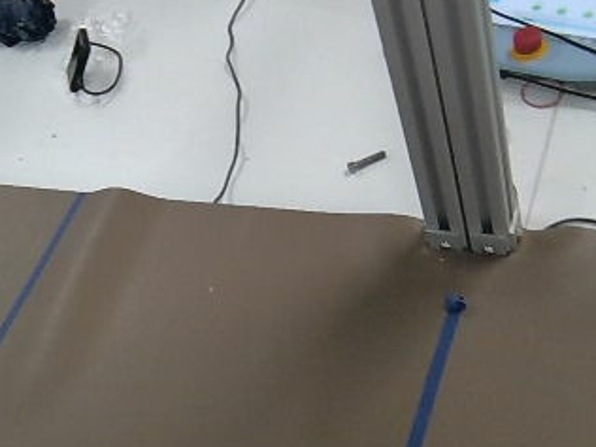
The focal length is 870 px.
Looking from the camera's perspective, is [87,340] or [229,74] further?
[229,74]

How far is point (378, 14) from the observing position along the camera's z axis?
0.55 meters

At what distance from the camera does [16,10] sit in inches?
50.89

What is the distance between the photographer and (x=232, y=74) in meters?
1.12

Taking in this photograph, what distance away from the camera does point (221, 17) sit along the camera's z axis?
1.21 meters

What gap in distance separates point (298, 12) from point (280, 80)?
0.13 meters

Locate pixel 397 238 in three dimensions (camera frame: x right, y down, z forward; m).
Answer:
(0.081, 0.013, 0.728)

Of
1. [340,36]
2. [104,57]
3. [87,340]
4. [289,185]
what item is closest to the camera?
[87,340]

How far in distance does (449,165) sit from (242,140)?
17.36 inches

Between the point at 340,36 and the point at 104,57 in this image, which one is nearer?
the point at 340,36

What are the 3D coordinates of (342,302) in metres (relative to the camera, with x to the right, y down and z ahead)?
(0.035, 0.064, 0.702)

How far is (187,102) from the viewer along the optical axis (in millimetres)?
1109

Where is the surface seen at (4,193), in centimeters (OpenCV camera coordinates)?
(-31.5, -3.3, 91.8)

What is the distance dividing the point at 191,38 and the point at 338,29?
212mm

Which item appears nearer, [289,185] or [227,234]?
[227,234]

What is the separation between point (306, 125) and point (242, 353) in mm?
392

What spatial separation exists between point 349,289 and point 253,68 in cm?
48.6

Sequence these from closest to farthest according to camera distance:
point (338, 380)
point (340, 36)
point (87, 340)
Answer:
point (338, 380)
point (87, 340)
point (340, 36)

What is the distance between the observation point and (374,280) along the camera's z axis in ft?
2.32

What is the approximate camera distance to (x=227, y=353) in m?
0.70

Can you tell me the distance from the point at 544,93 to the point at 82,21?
706 millimetres

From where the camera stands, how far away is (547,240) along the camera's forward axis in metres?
0.68

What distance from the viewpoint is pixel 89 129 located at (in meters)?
1.13
